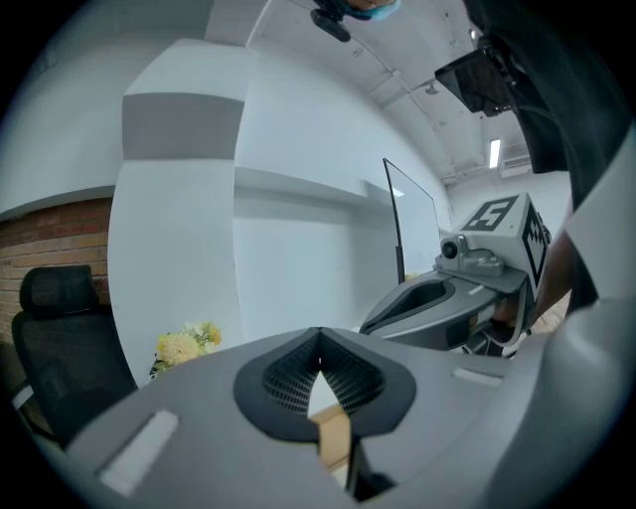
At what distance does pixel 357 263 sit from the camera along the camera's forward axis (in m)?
1.014

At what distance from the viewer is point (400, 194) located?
0.884 metres

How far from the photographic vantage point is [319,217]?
86.1 centimetres

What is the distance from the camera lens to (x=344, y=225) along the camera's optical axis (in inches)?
38.28

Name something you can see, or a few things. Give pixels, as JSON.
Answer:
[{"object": "container", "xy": [334, 437]}]

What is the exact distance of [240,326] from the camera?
16.23 inches

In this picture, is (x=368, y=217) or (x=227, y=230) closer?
(x=227, y=230)

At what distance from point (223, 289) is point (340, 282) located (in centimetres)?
67.0

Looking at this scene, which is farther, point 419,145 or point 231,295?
point 419,145

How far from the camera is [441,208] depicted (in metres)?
2.640

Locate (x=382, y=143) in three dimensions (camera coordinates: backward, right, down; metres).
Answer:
(-1.212, 0.632, -1.089)

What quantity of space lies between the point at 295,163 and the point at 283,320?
0.743m

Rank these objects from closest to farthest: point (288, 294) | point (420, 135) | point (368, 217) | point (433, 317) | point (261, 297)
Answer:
point (433, 317) → point (261, 297) → point (288, 294) → point (368, 217) → point (420, 135)

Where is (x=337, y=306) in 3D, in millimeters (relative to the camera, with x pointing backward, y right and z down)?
(-883, 120, 321)

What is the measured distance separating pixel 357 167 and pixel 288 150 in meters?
0.493

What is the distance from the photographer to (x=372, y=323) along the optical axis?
0.103m

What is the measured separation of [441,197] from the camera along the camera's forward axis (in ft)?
9.382

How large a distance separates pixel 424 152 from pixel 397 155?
196.0 cm
